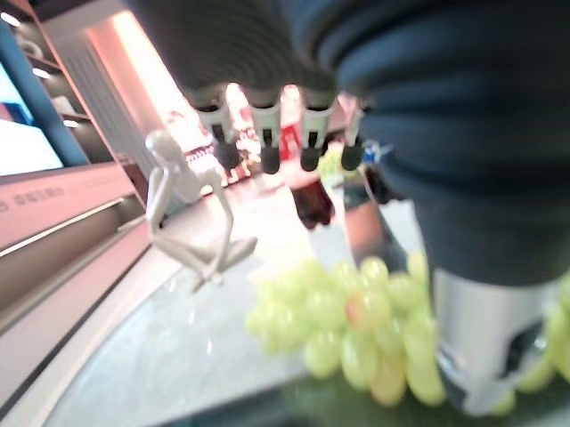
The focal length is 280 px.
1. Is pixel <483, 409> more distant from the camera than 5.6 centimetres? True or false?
True
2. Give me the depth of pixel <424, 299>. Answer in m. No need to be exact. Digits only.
0.15
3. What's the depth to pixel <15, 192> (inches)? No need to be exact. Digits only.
51
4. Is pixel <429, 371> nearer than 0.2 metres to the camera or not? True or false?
True
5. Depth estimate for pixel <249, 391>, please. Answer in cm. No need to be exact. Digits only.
18
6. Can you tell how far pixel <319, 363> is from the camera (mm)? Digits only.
168
